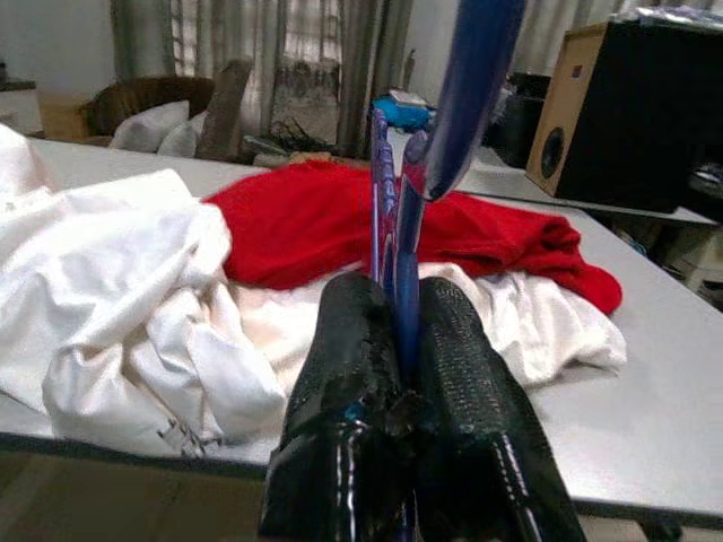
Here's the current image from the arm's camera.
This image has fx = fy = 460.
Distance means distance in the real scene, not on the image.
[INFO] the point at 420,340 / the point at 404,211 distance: 2.1cm
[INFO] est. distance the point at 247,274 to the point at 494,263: 19.9cm
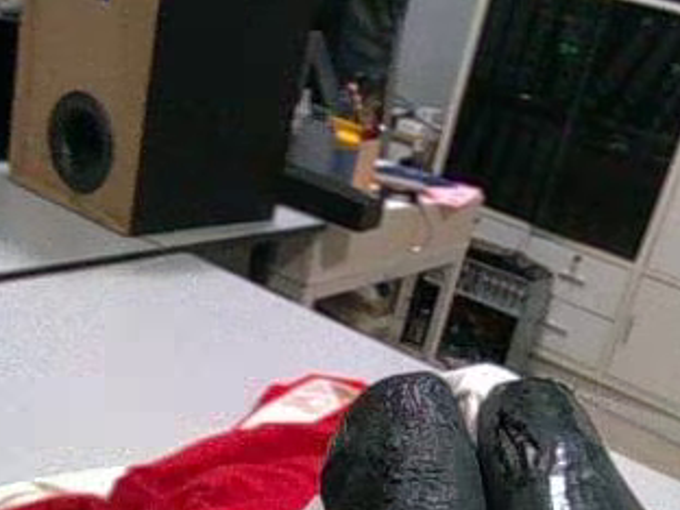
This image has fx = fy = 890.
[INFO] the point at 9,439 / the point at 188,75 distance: 51.1cm
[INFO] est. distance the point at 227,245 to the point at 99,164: 18.2cm
